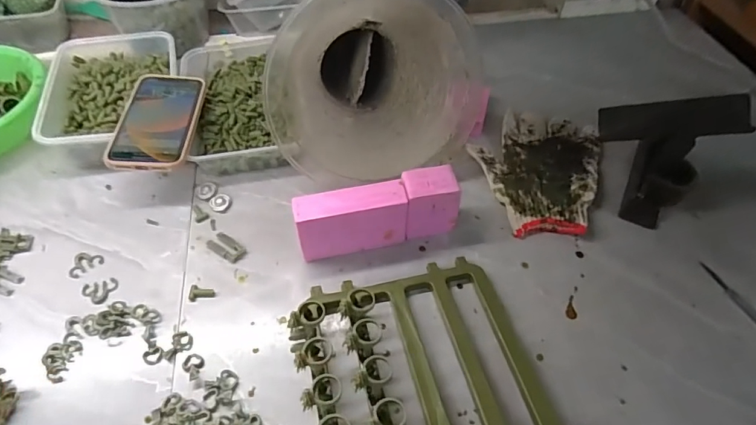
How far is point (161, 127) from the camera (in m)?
0.503
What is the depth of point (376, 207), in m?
0.444
